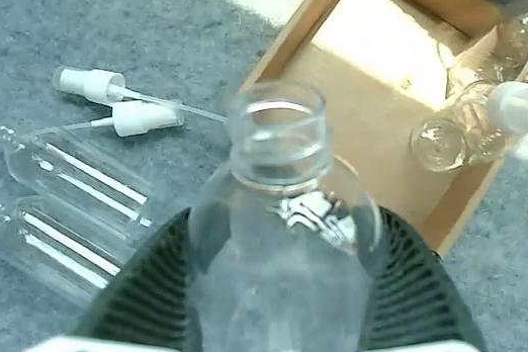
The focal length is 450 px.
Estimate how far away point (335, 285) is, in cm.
9.9
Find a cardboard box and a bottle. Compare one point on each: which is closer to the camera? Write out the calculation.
Cardboard box: at (373, 35), depth ~ 32.6 cm
Bottle: at (286, 225), depth ~ 9.7 cm
Compare the depths: 9.7 < 32.6
Closer to the camera: bottle
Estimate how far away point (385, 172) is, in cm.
30.8
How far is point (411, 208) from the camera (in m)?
0.30
